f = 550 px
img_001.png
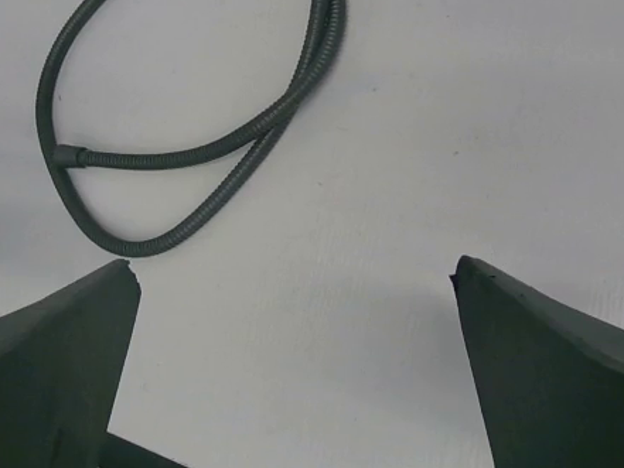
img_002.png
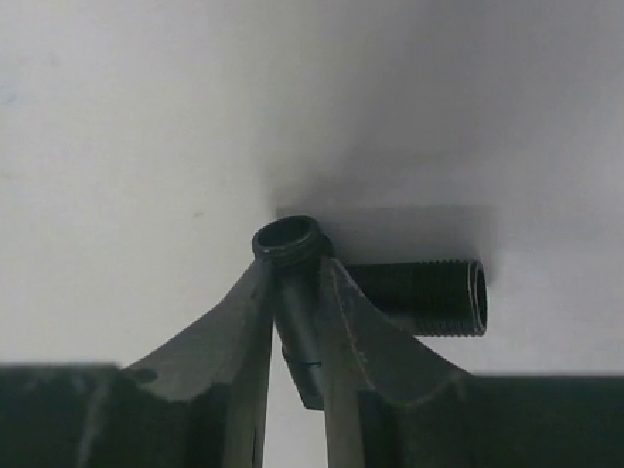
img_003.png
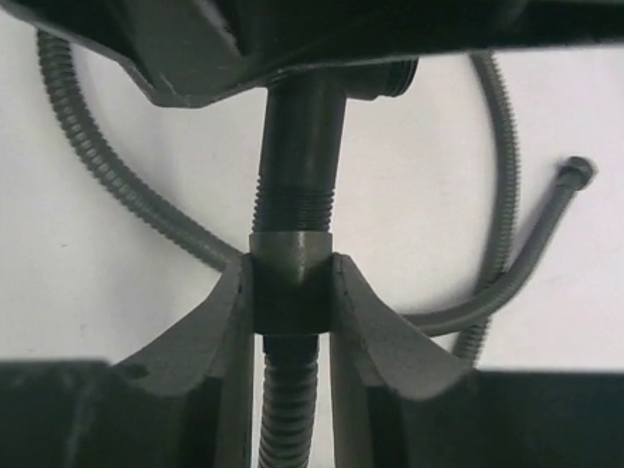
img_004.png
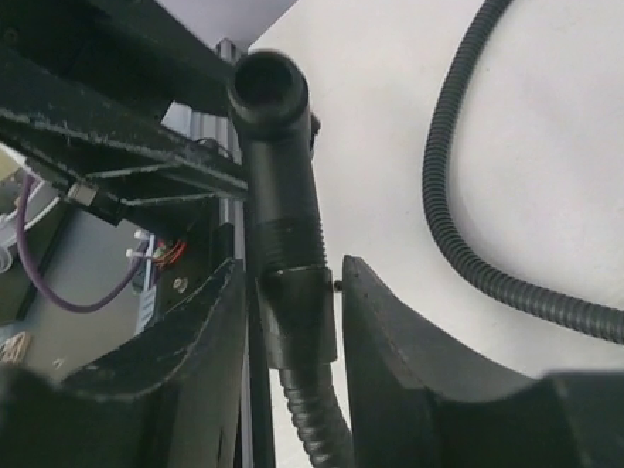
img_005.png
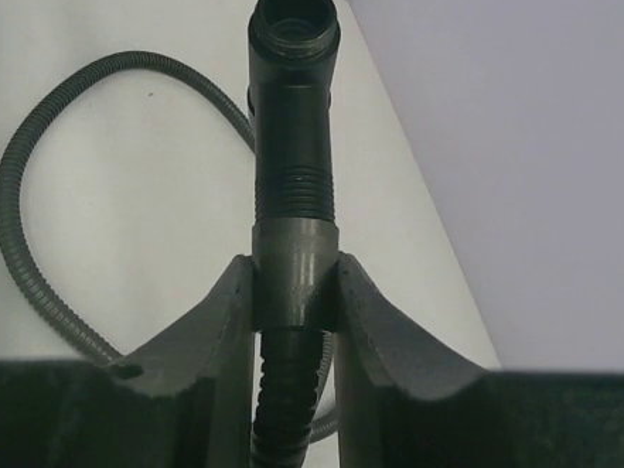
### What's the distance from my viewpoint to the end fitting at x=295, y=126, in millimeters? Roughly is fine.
138

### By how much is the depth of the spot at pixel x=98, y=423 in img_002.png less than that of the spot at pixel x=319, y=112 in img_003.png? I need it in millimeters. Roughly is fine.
105

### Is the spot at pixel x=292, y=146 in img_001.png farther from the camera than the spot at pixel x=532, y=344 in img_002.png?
Yes

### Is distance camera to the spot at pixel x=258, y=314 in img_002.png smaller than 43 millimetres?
No

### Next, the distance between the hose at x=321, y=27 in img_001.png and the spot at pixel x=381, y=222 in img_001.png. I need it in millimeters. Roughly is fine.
154

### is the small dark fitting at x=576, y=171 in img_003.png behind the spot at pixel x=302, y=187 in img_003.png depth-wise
Yes

